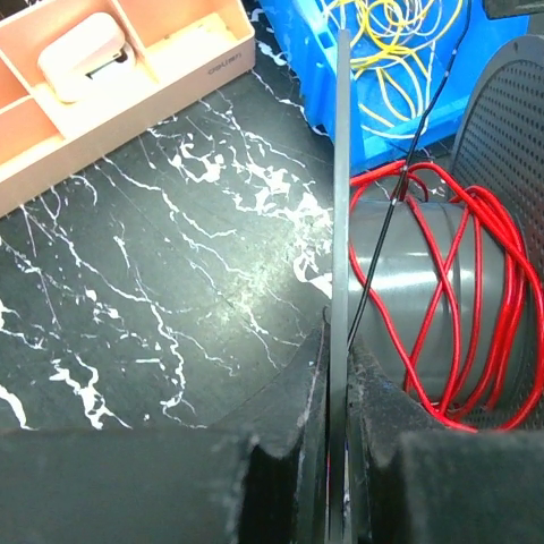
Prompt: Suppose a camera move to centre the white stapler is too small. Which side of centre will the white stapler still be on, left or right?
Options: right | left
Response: left

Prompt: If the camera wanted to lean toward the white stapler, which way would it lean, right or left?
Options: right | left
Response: left

